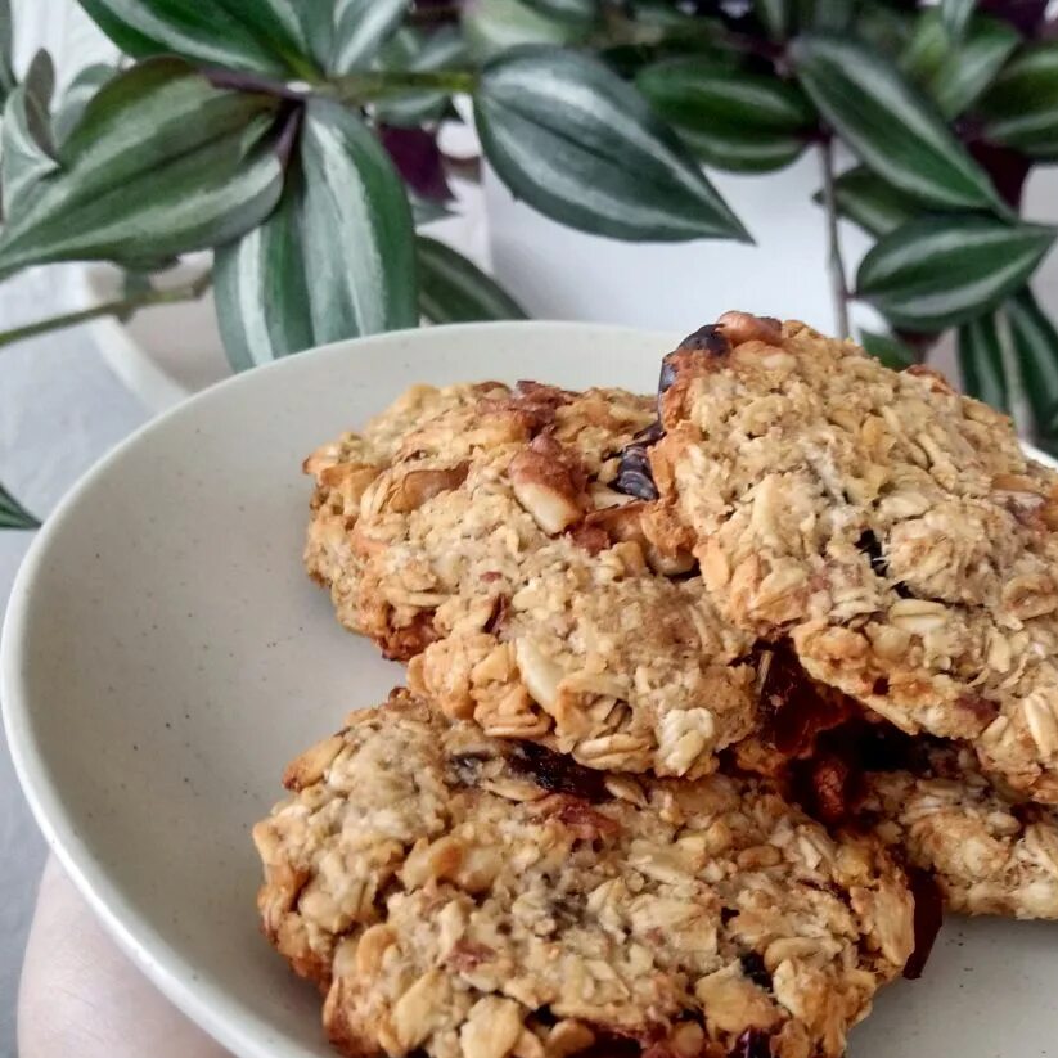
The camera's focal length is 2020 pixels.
Estimate the distance from the camera to the plant leaf at <591, 152>. Answer in a sentence. From where the picture was taken, the plant leaf at <591, 152> is about 34.7 centimetres away.
Estimate the distance from the camera to the surface at <791, 1007>. Answer in a sentence. From where the picture was taken, the surface at <791, 1007> is about 23.9 centimetres away.
Estimate the distance from the camera to the surface at <509, 559>. Answer in a sentence. From where the picture was taken, the surface at <509, 559> is about 25.8 centimetres away.
Estimate the distance from the camera to the surface at <806, 804>. Answer in a sentence. From where the picture was taken, the surface at <806, 804> is about 26.4 centimetres away.
Estimate the distance from the camera to the surface at <984, 842>. Answer in a sentence. From where the picture was taken, the surface at <984, 842> is about 26.3 centimetres away.
